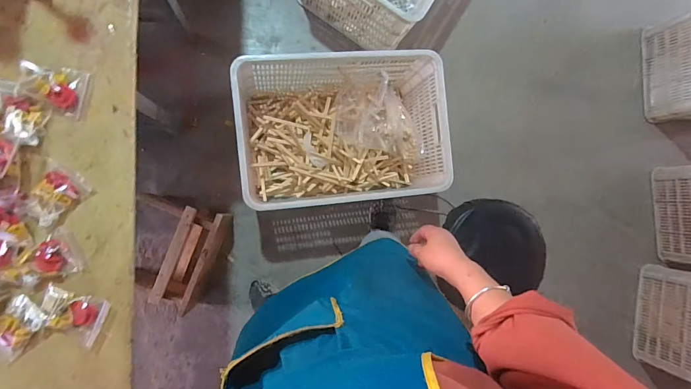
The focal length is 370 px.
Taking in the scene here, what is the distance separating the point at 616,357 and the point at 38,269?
2.143 metres

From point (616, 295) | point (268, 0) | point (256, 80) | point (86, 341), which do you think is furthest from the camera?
point (616, 295)

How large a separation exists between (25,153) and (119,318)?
10.94 inches

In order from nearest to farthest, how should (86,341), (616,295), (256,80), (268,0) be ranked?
1. (86,341)
2. (256,80)
3. (268,0)
4. (616,295)

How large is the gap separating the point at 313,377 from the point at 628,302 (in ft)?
6.480

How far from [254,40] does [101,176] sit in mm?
986

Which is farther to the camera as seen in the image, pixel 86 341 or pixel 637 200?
pixel 637 200

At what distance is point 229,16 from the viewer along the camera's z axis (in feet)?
5.354

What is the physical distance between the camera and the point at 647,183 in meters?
1.721

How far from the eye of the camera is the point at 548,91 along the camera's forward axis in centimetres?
182.1

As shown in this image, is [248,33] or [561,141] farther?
[561,141]

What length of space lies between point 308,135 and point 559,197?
4.379ft

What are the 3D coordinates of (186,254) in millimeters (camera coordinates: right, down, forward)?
(-547, 206, 1290)

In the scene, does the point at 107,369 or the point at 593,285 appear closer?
the point at 107,369

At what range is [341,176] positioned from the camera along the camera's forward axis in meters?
1.300

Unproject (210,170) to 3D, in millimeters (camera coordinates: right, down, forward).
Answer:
(-495, -88, 1367)

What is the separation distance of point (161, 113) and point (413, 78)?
897 mm

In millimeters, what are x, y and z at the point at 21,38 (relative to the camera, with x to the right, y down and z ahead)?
(-482, -232, 557)

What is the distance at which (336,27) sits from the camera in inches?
54.51

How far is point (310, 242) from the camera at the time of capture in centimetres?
140.7

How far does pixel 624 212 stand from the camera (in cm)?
175.6

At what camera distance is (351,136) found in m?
1.262

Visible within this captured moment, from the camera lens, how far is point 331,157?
1283 millimetres
